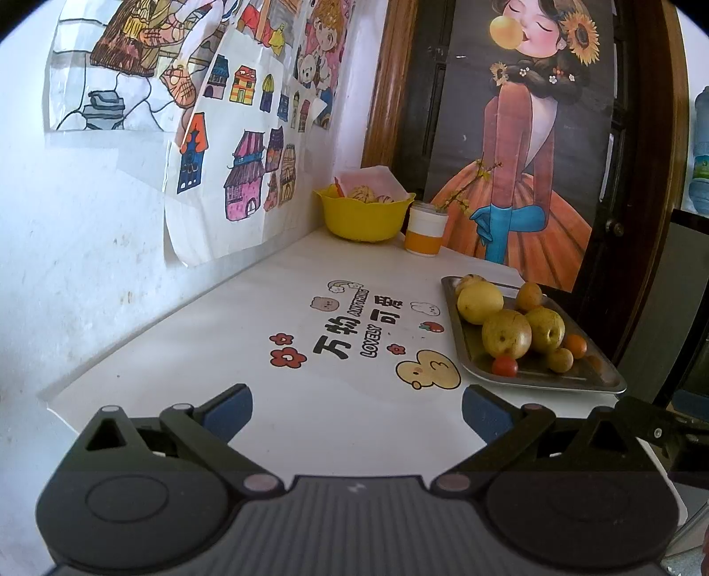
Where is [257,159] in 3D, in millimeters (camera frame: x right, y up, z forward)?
(-125, 186, 369)

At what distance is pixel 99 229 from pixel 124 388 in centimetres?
11.8

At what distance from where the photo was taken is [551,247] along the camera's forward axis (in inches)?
37.12

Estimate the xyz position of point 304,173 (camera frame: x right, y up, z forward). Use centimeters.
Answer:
(-10.0, 25.5, 58.5)

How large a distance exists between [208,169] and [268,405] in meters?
0.246

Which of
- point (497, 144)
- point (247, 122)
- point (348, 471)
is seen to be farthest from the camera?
point (497, 144)

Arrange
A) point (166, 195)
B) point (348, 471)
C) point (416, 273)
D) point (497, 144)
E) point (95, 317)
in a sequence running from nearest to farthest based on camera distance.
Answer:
1. point (348, 471)
2. point (95, 317)
3. point (166, 195)
4. point (416, 273)
5. point (497, 144)

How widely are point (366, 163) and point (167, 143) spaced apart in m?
0.601

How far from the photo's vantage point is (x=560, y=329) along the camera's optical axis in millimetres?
314

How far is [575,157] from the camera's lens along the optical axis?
2.658ft

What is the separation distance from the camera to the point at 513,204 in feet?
3.017

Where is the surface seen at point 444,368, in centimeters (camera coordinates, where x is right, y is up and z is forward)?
(8.2, -5.7, 29.5)

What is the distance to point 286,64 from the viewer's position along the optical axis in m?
0.369

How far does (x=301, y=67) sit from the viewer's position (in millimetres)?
423

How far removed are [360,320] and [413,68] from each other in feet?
2.942

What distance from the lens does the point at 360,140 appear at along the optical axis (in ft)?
2.434

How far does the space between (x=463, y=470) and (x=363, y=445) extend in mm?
146

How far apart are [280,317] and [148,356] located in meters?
0.145

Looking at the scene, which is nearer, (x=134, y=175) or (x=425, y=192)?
(x=134, y=175)

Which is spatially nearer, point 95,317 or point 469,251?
point 95,317

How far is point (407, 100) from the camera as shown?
85.9 centimetres

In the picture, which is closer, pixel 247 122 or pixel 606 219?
pixel 247 122

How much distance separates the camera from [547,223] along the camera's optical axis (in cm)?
91.7
